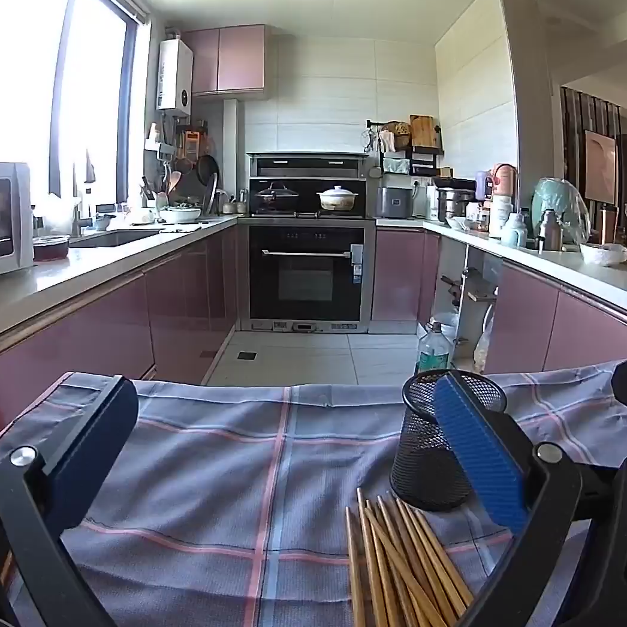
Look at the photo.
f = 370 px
the oven at x=310, y=267_width	845 mm
the cloth z distance from camera	220 mm
the oven at x=310, y=267 z-depth	2455 mm
